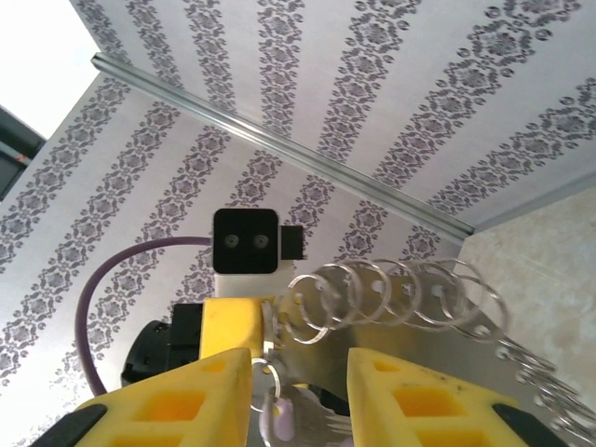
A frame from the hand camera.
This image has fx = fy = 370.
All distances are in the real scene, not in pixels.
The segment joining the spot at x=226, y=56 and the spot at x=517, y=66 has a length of 47 centimeters.
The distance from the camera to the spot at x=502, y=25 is 38 centimeters.
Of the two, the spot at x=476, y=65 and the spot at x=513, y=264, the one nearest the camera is the spot at x=476, y=65.
